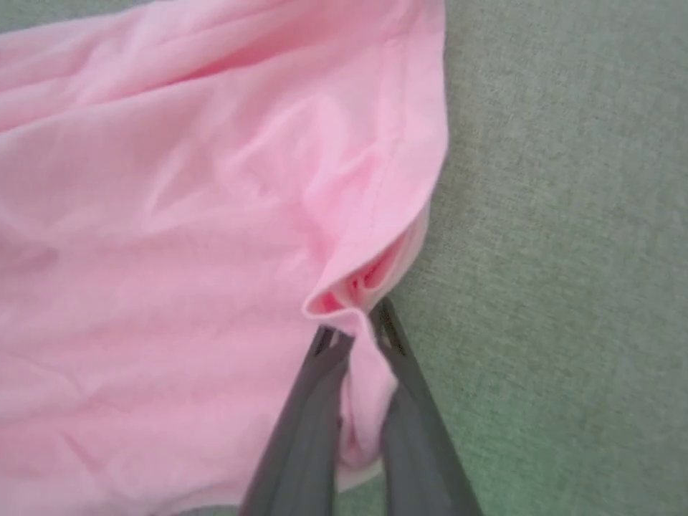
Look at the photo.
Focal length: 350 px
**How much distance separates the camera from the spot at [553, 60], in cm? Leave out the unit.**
10.2

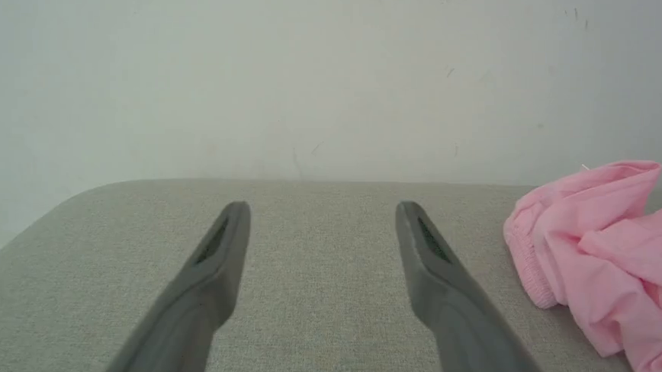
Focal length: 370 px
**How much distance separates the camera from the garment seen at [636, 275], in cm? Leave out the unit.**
22.0

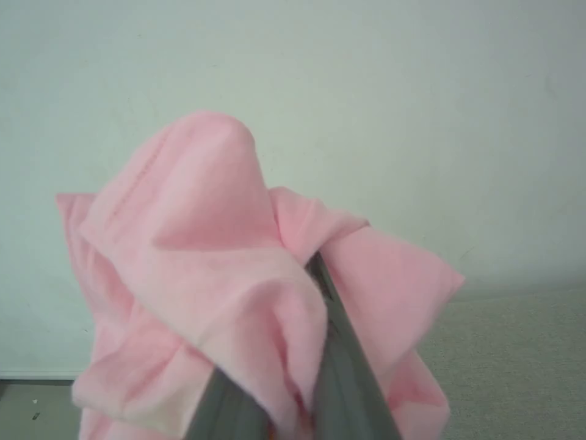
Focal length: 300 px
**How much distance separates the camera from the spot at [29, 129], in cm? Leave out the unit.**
43.8

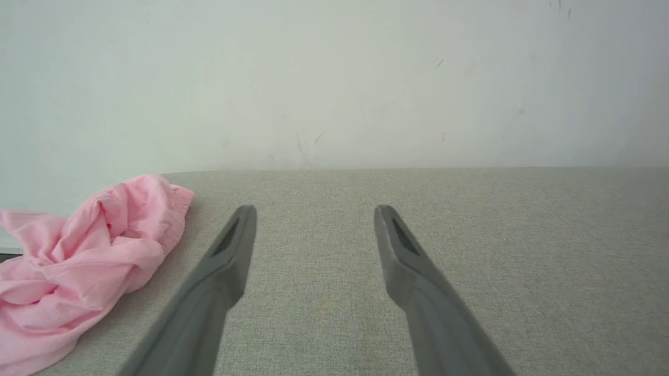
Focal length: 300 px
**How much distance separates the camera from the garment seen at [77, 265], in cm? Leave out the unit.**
21.2

